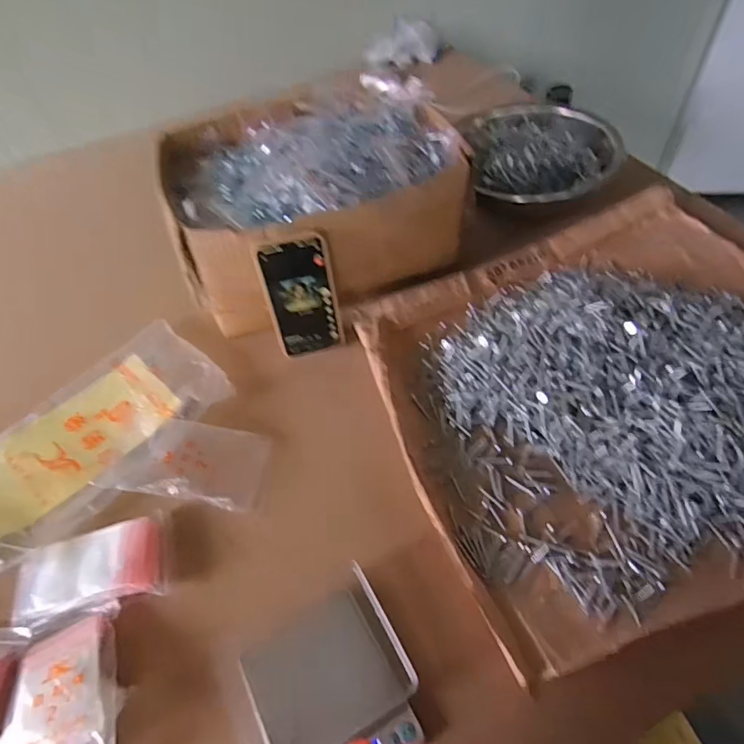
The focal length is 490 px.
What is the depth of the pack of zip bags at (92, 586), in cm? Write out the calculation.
Edge pixels: (0, 609), (164, 545)
Real size parallel to the image plane ≈ 16.5 cm
Size in the image = √((164 − 0)² + (609 − 545)²) = 176 px
Depth = focal length × real size / size in the image = 490 × 16.5 / 176 = 45.9 cm
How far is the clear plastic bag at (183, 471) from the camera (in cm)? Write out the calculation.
Edge pixels: (106, 472), (256, 499)
Real size parallel to the image plane ≈ 16.3 cm
Size in the image = √((256 − 106)² + (499 − 472)²) = 152 px
Depth = focal length × real size / size in the image = 490 × 16.3 / 152 = 52.5 cm
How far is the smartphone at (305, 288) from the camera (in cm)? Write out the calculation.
Edge pixels: (287, 238), (315, 352)
Real size parallel to the image plane ≈ 13.7 cm
Size in the image = √((315 − 287)² + (352 − 238)²) = 117 px
Depth = focal length × real size / size in the image = 490 × 13.7 / 117 = 57.4 cm
